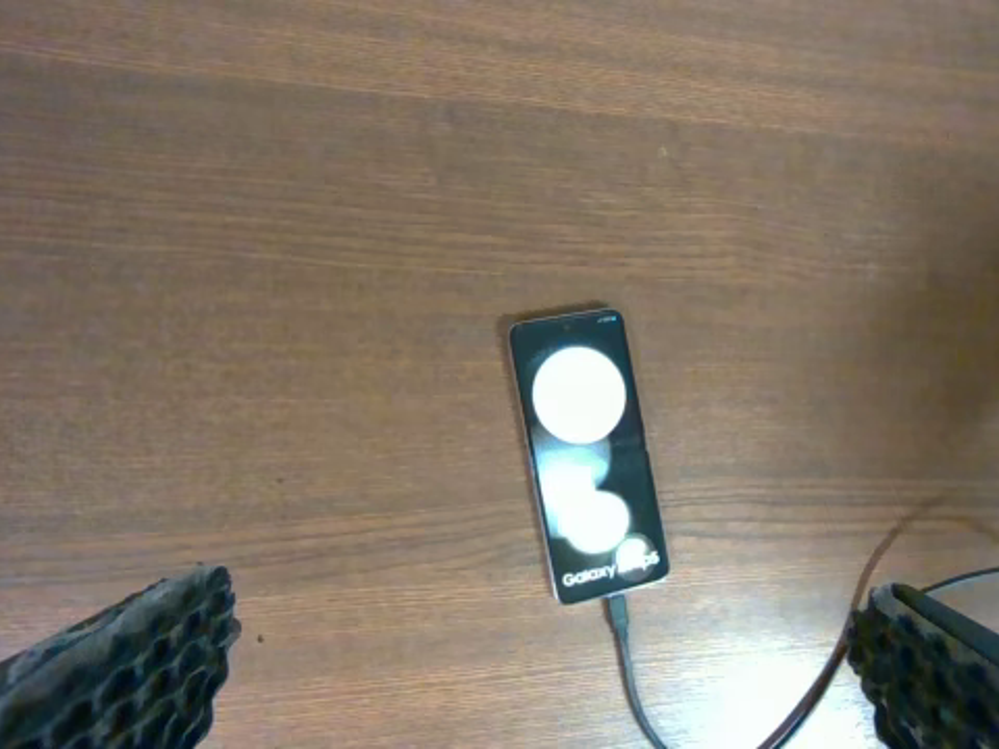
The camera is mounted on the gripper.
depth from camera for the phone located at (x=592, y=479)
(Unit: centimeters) 39.6 centimeters.
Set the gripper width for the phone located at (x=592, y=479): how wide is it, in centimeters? 7.0 centimeters.
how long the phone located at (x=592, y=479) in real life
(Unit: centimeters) 16.4 centimeters.
